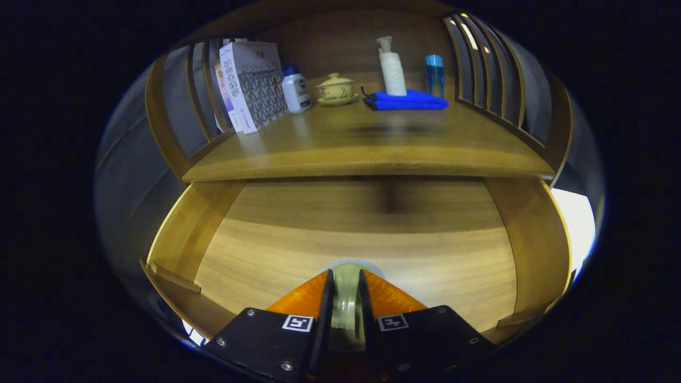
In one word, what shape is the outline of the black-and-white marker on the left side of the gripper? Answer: Square
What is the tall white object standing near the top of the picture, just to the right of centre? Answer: It is a white bottle with a pump dispenser.
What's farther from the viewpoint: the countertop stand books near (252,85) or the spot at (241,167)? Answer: Looks like the countertop stand books near (252,85).
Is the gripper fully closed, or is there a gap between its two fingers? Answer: The gripper is partly open, with a gap between its two fingers.
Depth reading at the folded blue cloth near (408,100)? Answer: Roughly 22.8 cm.
